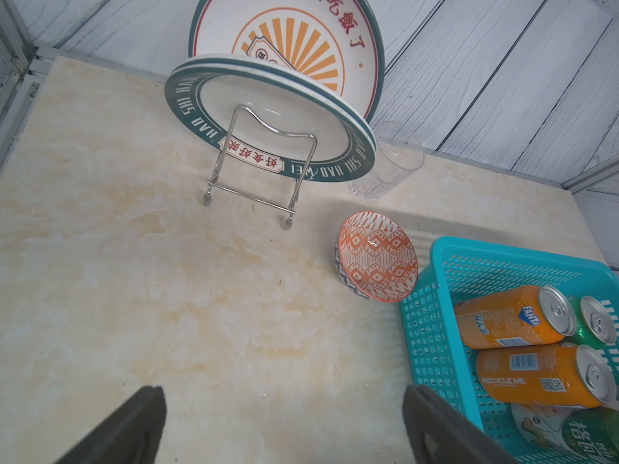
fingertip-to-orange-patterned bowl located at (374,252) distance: 32 cm
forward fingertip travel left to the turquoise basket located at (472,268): 23 cm
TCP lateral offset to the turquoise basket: right: 26 cm
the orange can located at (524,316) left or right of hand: right
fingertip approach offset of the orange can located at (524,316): 17 cm
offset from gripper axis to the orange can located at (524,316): right: 28 cm, down: 11 cm
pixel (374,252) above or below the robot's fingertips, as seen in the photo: above
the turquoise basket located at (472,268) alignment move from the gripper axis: right: 26 cm, down: 9 cm
